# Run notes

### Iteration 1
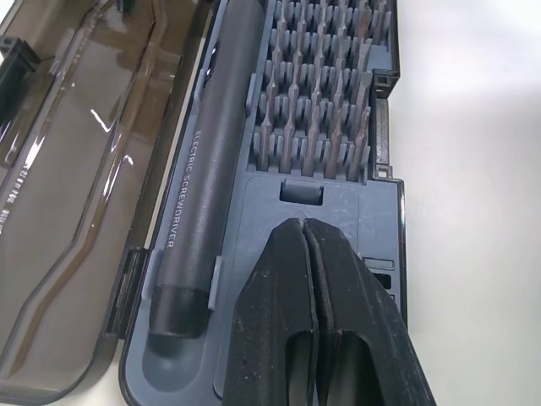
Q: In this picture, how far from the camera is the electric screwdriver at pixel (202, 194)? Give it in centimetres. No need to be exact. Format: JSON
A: {"value_cm": 10}
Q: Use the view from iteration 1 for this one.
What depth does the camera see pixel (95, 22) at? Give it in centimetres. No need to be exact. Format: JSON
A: {"value_cm": 15}
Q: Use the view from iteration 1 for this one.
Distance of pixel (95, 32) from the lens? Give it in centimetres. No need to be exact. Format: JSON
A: {"value_cm": 15}

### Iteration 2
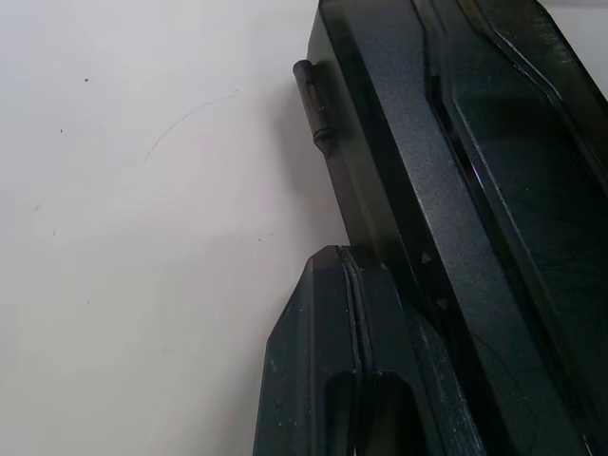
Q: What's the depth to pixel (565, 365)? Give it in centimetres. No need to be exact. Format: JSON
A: {"value_cm": 7}
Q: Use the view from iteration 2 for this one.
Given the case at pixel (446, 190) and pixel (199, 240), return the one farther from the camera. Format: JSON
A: {"value": "pixel (199, 240)"}
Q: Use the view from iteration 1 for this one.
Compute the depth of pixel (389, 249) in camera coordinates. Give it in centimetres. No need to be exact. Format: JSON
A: {"value_cm": 10}
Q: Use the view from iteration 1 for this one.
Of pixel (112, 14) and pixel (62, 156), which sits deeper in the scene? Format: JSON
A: {"value": "pixel (112, 14)"}
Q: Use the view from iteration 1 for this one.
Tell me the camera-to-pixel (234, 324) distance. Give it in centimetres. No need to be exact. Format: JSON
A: {"value_cm": 6}
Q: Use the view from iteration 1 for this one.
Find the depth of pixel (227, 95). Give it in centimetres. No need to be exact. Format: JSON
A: {"value_cm": 12}
